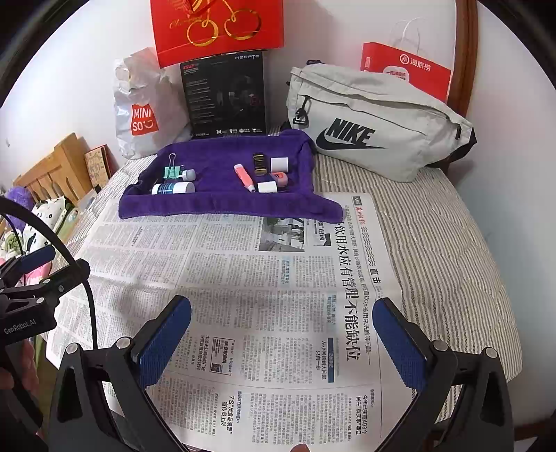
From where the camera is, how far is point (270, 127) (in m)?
0.56

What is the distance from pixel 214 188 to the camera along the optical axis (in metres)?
0.36

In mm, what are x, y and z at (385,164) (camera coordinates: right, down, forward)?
(204, -141, 371)

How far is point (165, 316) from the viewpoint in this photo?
0.08 m

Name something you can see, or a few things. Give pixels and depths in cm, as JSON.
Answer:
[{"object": "striped bed", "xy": [451, 264], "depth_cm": 25.5}]

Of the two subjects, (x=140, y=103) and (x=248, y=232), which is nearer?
(x=248, y=232)

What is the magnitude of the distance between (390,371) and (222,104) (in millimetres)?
610

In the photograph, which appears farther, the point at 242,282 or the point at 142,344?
the point at 242,282

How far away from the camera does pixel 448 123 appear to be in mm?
278

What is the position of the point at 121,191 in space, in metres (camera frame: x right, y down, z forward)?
(-0.384, -0.108, 0.398)

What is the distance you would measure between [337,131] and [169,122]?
1.362 ft

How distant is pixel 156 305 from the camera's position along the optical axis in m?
0.22

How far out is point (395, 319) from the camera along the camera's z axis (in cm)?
8.2

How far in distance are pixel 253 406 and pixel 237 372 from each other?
0.131 feet

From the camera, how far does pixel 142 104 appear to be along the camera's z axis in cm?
34.9

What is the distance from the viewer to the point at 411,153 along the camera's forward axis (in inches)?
12.96

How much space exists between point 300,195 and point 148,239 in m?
0.25

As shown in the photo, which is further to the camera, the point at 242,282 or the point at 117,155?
the point at 117,155
